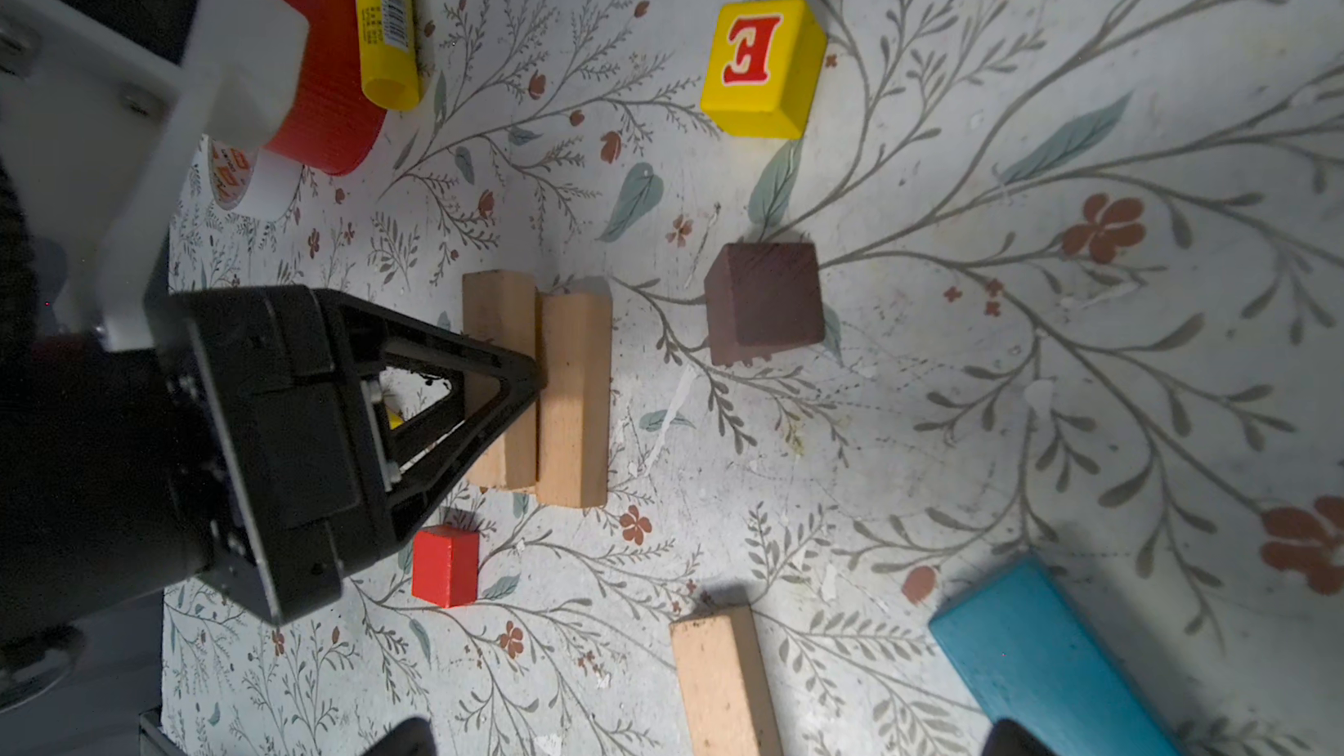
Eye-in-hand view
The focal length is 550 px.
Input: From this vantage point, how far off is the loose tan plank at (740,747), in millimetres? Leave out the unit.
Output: 168
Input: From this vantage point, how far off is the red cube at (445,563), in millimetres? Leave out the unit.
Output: 247
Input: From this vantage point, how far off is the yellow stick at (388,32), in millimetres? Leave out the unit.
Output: 268
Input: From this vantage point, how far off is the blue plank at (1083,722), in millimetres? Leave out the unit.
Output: 121
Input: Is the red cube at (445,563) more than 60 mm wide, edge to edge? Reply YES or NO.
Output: NO
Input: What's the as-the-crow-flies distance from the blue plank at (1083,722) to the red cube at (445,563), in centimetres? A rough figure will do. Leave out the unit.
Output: 24
